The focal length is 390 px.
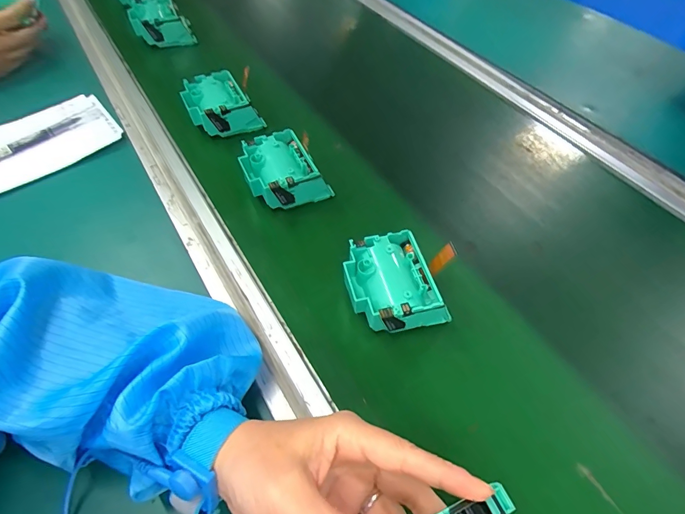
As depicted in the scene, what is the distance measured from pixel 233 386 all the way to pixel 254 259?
0.484ft

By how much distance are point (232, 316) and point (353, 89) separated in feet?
3.829

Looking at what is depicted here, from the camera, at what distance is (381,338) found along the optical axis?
1.033 ft

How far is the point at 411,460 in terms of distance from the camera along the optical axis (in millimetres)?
181

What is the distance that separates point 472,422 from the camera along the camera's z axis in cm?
28.1

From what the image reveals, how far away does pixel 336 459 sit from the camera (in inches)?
7.88

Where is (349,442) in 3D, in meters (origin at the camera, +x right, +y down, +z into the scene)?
(0.003, 0.094, 0.195)

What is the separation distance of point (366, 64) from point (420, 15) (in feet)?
0.666

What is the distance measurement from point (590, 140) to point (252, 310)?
0.453 metres

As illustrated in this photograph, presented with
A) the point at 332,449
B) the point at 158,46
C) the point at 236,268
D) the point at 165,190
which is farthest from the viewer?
the point at 158,46

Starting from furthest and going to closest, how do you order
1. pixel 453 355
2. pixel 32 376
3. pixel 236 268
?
pixel 236 268 → pixel 453 355 → pixel 32 376

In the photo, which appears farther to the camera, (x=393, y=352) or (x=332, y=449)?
(x=393, y=352)

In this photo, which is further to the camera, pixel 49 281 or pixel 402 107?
pixel 402 107

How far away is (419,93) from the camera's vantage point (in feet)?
4.217

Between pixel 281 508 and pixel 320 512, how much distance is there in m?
0.017

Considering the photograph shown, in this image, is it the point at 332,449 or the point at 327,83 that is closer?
the point at 332,449

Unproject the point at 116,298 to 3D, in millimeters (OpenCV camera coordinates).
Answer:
(-169, 31, 289)

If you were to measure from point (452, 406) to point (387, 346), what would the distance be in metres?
0.064

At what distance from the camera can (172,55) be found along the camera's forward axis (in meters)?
0.637

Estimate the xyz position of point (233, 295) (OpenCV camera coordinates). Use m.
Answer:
(-0.093, 0.033, 0.330)

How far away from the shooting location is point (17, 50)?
0.549 metres

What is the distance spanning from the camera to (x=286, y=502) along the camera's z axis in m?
0.168

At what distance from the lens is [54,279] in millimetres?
259
